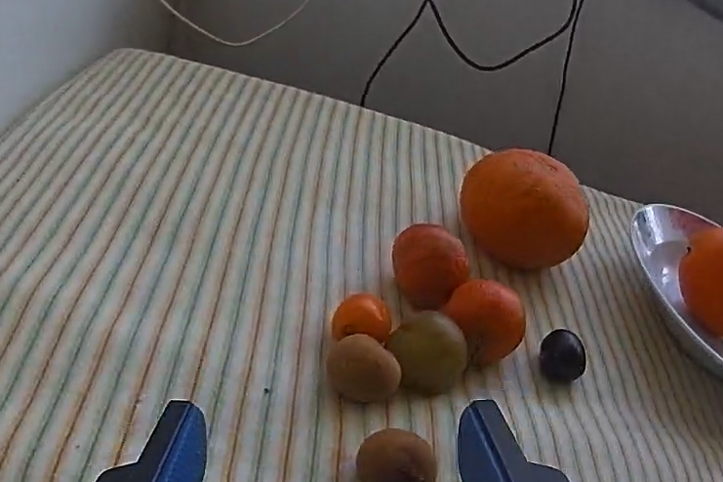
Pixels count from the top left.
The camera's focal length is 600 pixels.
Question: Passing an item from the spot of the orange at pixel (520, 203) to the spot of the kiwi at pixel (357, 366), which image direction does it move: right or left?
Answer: Left.

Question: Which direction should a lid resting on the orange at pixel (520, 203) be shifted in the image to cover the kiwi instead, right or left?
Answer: Left.

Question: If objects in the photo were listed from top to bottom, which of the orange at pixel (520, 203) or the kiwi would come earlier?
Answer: The orange.

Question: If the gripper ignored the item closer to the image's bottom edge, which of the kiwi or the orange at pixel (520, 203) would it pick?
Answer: The orange.

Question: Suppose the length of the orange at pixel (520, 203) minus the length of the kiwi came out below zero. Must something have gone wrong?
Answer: Yes.

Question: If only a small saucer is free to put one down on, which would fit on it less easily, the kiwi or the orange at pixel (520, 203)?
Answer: The orange.

